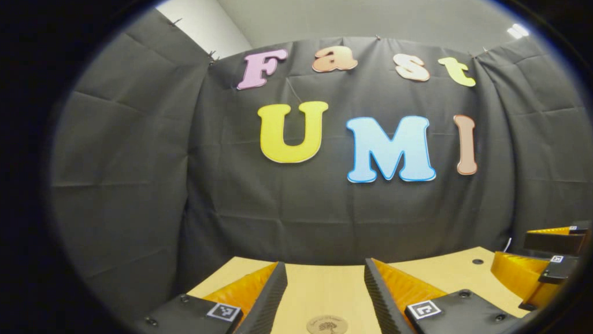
Would point column 249, row 292 be more than 180 mm from the camera in this shot?
no
I'd like the distance from the camera to point column 226, row 101.
~937 mm
Need the farther of point column 362, row 197 and point column 264, row 115 from the camera.
point column 264, row 115
